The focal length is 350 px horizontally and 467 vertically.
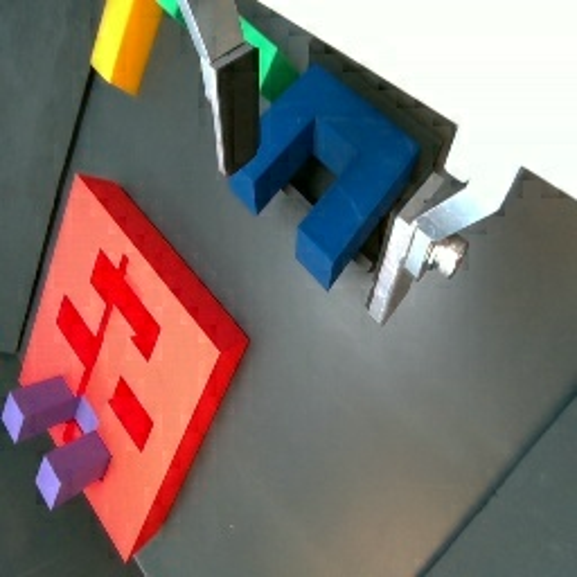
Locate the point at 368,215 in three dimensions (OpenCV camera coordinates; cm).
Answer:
(5.7, -3.7, 23.2)

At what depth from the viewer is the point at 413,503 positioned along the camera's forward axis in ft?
0.974

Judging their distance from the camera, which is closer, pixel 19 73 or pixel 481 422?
pixel 481 422

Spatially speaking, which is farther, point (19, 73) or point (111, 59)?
point (19, 73)

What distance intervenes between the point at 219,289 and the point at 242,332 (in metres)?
0.044

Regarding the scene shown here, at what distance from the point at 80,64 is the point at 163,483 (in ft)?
1.254

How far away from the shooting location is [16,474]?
1.515ft

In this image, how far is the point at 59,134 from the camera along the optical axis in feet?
1.468

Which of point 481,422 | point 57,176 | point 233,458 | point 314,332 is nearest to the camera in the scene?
point 481,422

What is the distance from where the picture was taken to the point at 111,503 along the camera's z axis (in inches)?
15.28

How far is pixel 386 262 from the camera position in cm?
12.2

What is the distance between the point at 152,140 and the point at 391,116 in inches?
10.74

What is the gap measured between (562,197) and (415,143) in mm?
103

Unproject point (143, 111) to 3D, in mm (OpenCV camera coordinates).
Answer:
(-161, -156, 407)

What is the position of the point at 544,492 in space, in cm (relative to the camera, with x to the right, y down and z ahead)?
(17.9, 10.3, 23.9)

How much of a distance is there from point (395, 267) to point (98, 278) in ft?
1.199

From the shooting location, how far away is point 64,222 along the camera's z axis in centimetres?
39.4

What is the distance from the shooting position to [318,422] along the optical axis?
33.1cm

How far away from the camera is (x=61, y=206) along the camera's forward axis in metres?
0.479

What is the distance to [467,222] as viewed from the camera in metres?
0.098

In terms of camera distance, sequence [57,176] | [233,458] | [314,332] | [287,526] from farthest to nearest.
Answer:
1. [57,176]
2. [233,458]
3. [287,526]
4. [314,332]

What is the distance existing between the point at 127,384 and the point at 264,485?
0.179 meters

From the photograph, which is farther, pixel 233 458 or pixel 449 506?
pixel 233 458
